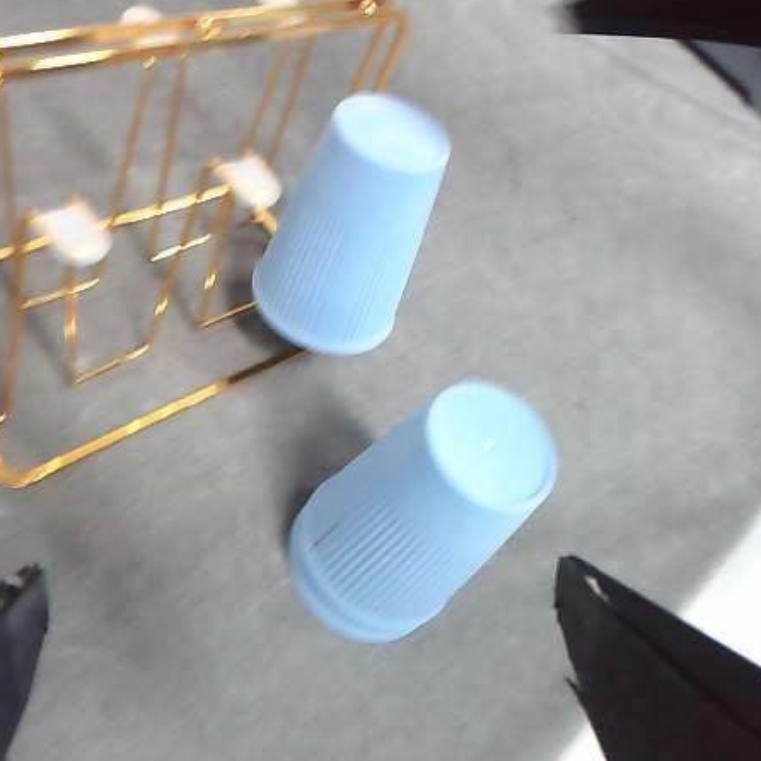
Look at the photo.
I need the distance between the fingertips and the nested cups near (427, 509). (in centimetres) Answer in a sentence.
The gap from the gripper tips to the nested cups near (427, 509) is around 18.9 centimeters.
